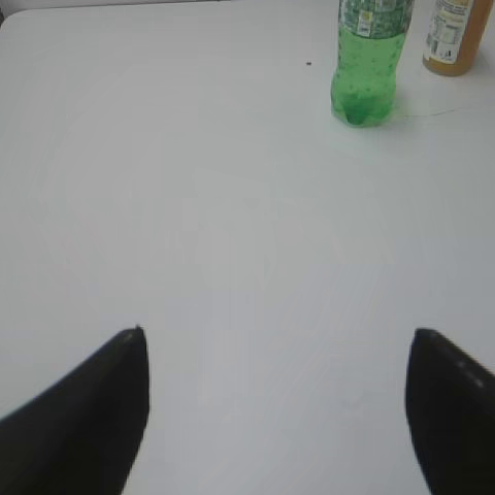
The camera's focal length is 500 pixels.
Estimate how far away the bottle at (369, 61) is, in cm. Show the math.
Actual size ≈ 5.3 cm
Endpoints: (338, 58), (397, 64)
Size in pixels = √((397 − 338)² + (64 − 58)²) = 59 px
Depth = focal length × actual size / size in pixels = 500 × 5.3 / 59 = 44.9 cm
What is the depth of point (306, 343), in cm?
35.9
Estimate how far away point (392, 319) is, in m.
0.372
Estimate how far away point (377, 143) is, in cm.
49.3
